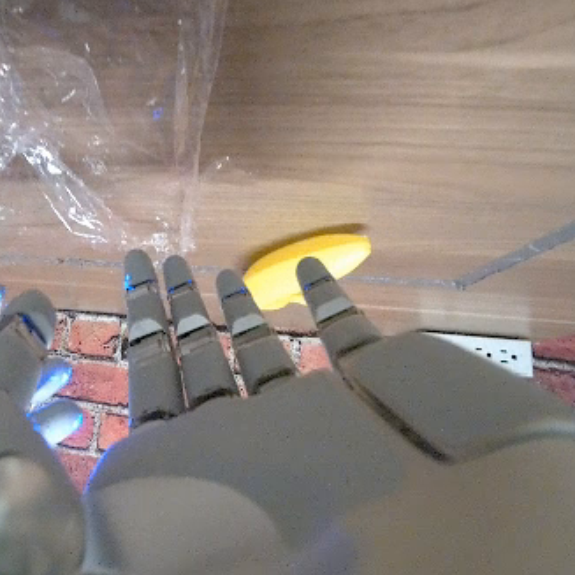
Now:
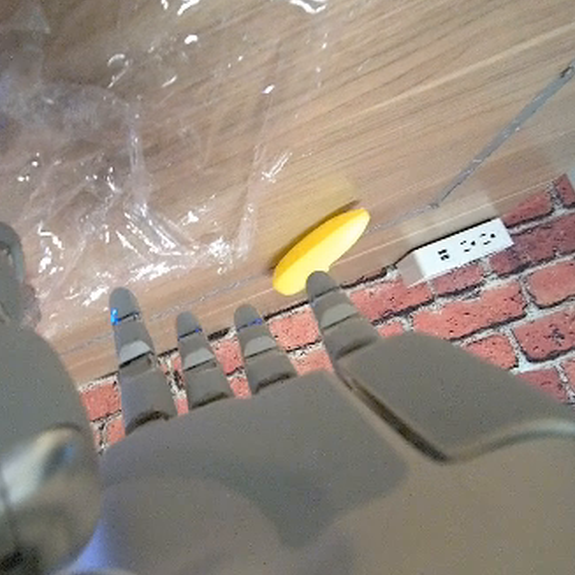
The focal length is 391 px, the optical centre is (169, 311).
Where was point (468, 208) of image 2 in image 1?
[500, 311]
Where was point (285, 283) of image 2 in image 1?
[252, 292]
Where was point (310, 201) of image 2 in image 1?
[300, 191]
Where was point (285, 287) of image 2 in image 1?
[251, 296]
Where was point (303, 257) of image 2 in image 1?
[277, 267]
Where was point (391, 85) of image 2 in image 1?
[452, 20]
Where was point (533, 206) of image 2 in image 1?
[573, 349]
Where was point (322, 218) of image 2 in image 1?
[316, 230]
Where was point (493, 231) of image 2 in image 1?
[516, 352]
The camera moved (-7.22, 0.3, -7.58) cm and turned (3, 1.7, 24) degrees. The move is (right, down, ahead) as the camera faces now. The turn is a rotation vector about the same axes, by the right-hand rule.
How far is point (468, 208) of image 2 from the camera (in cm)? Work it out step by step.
In image 1: (500, 311)
Lens distortion: small, but non-square pixels can throw off triangulation
Depth by eye: about 50.9 cm
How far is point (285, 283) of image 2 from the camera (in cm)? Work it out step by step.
In image 1: (252, 292)
Lens distortion: small
Corrected for the turn = (252, 292) rotated by (-3, -1.7, -24) degrees = (229, 283)
Disparity in x = 229 - 285 = -56 px
Pixels from centre = 229 - 169 = 60 px
Depth = (focal length * move right - pixels from centre * move ahead) / disparity = (391 * (-7.22) - 60 * (-7.58)) / (-56) = (-2823.02 - (-454.8)) / (-56) = -2368.22 / (-56) = 42.3 cm
